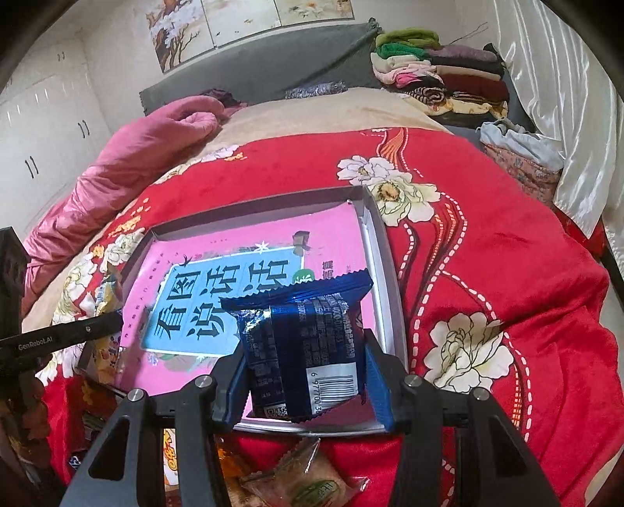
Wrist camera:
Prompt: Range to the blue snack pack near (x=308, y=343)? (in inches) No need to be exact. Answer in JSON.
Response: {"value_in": 4}

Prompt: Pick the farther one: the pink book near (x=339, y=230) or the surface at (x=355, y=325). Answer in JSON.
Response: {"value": "pink book near (x=339, y=230)"}

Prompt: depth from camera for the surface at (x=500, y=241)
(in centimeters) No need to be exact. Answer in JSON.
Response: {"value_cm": 17}

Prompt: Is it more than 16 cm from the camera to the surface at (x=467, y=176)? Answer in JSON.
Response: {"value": true}

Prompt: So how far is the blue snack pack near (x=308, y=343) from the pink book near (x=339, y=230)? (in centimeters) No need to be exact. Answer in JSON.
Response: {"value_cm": 16}

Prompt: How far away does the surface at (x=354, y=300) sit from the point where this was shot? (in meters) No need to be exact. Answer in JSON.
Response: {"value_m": 0.11}

